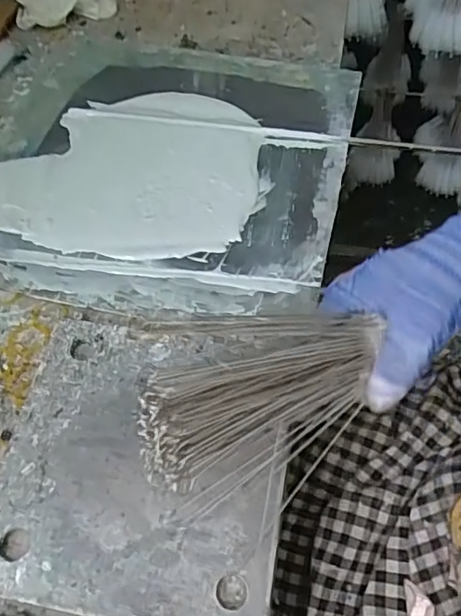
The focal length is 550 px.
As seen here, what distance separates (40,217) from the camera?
471mm

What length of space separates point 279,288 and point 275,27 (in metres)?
0.359

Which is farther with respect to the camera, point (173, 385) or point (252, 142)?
point (252, 142)

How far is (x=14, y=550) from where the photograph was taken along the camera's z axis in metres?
0.344

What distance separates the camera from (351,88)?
568 millimetres

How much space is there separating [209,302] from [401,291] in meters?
0.163

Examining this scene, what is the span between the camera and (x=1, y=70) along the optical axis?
1.906 feet

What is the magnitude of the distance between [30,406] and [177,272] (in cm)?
15.4

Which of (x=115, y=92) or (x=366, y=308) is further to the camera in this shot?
(x=115, y=92)

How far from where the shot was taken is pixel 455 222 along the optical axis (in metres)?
0.342

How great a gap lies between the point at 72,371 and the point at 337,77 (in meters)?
0.408

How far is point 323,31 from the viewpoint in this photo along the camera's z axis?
24.85 inches

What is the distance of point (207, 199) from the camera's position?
0.488 m

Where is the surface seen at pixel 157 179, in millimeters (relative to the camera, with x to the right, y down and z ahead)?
(-67, -118, 501)

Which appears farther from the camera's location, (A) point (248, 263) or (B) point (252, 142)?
(B) point (252, 142)

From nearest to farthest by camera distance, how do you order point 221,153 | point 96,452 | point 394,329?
point 394,329 < point 96,452 < point 221,153

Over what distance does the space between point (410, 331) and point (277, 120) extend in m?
0.301

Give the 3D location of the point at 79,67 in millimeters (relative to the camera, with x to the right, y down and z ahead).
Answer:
(-163, -261, 585)

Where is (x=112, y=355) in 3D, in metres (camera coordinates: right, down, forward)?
(-0.089, 0.036, 0.409)

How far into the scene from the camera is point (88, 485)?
1.187 feet

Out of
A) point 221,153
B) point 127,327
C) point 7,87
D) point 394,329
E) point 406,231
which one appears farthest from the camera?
point 406,231

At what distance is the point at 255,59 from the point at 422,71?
92.9 centimetres

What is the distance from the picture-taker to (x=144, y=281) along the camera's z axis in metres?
0.444
